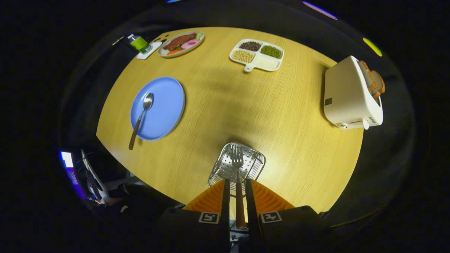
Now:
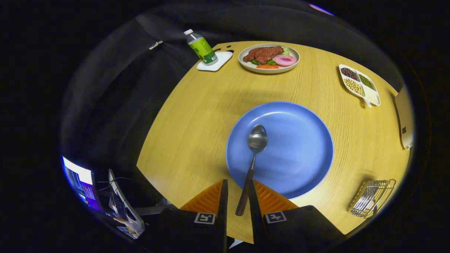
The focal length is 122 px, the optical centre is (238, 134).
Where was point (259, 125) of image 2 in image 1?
[150, 93]
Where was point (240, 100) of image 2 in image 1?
[149, 80]
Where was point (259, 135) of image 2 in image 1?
[149, 99]
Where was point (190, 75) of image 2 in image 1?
[131, 63]
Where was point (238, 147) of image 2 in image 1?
[139, 110]
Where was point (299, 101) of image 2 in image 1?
[180, 75]
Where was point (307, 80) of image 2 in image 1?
[196, 58]
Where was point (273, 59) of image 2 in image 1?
[182, 44]
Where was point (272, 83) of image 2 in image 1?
[170, 64]
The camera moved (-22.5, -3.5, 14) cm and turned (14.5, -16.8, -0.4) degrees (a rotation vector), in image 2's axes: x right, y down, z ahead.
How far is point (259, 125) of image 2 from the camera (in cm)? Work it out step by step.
Same point in image 1: (150, 93)
Lens distortion: too large to triangulate
Depth: about 25.3 cm
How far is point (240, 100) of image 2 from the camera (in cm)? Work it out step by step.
Same point in image 1: (149, 80)
Lens distortion: too large to triangulate
Depth: about 31.1 cm
